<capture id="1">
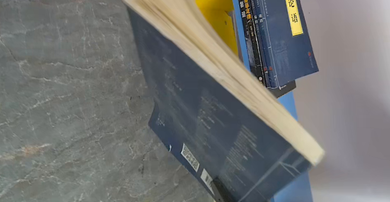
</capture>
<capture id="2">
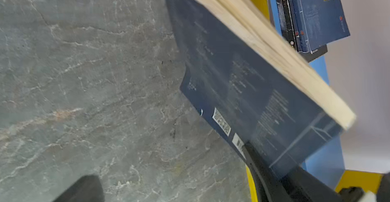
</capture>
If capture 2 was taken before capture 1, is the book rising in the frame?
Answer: No.
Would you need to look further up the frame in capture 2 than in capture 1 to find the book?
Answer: Yes.
